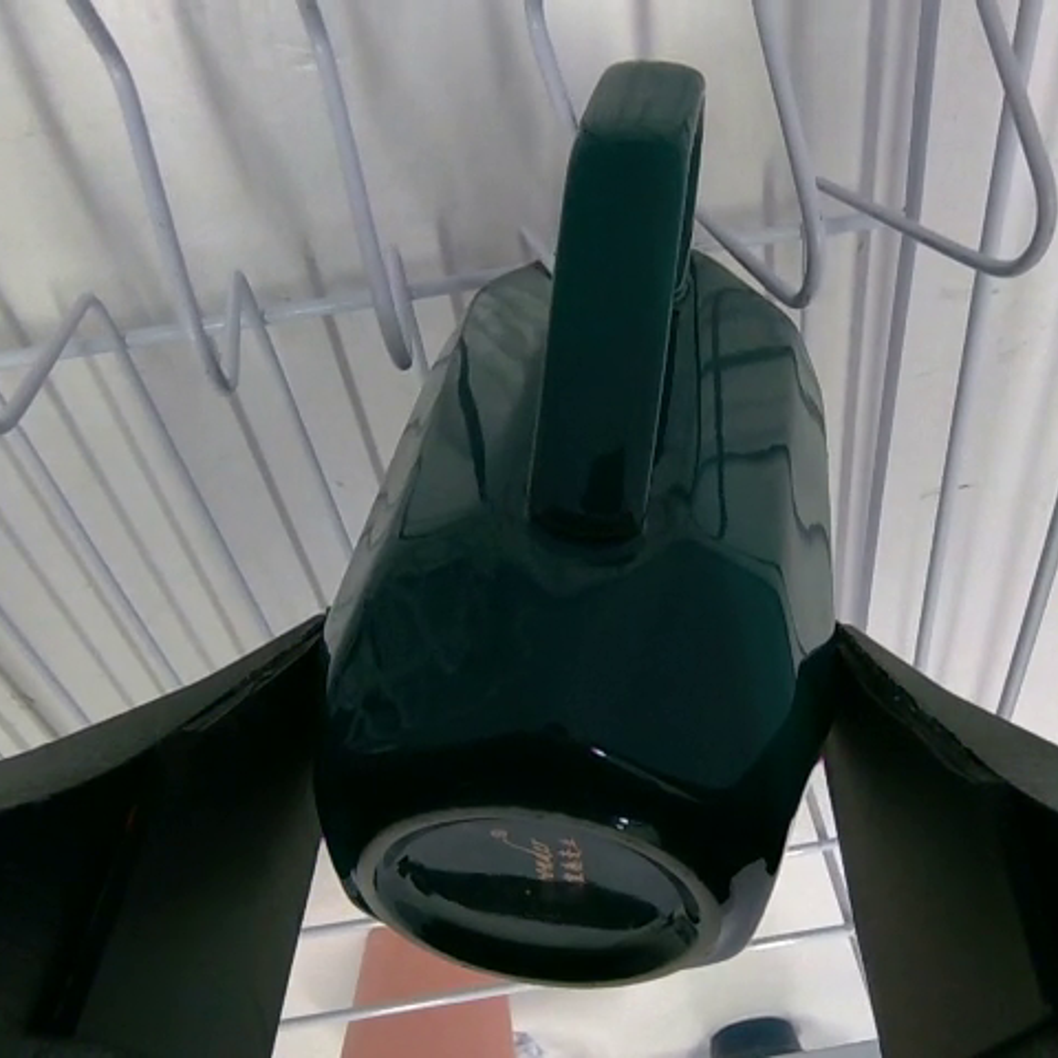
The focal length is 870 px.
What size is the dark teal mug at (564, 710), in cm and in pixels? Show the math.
Real size: about 11.7 cm
Edge pixels: (476, 964), (720, 267)
Size in pixels = sqrt((720 - 476)^2 + (964 - 267)^2) = 738 px
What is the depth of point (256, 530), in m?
0.243
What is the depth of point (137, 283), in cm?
19.7
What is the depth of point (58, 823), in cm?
7.2
